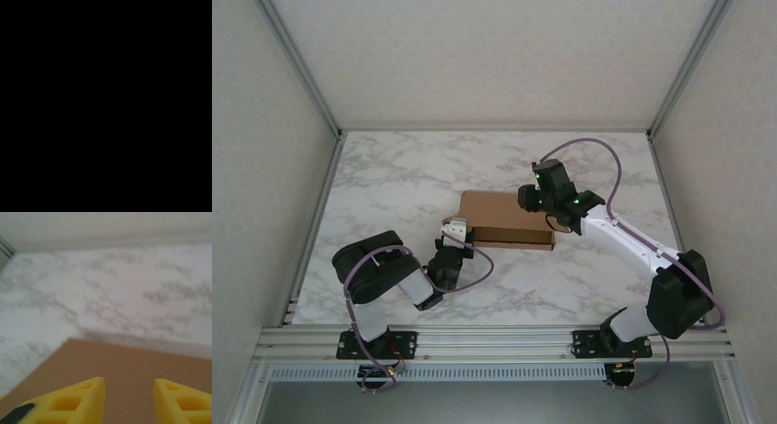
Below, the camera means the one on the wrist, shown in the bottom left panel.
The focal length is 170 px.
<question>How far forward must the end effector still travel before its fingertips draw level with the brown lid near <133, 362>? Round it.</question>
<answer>~6 in.</answer>
